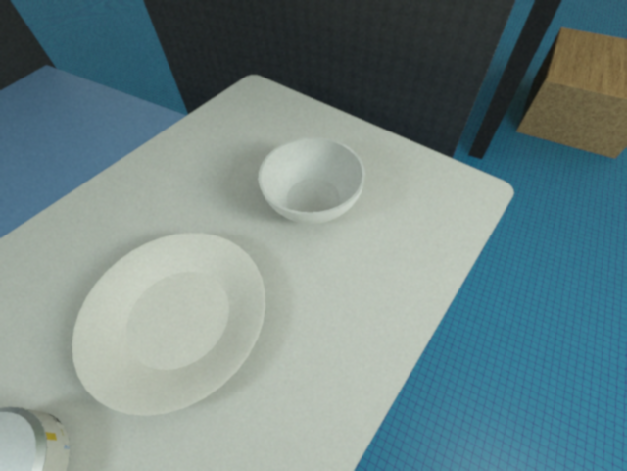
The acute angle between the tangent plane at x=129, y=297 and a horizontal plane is 25°.
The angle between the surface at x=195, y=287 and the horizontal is 0°.
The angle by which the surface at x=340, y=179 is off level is 45°.
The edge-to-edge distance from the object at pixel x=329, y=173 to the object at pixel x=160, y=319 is 5cm.
